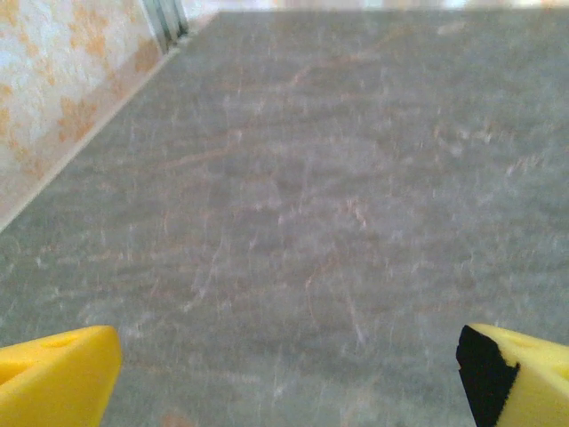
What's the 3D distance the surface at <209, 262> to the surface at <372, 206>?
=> 10.0 cm
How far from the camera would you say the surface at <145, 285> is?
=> 19.0 cm
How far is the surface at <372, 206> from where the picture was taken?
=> 20.6 cm
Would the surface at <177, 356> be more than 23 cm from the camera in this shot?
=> no
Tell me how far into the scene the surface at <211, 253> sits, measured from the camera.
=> 19.9 cm
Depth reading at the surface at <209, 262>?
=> 19.5 cm
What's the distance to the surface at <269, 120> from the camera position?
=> 27.6 cm
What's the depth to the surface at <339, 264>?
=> 18.4 cm
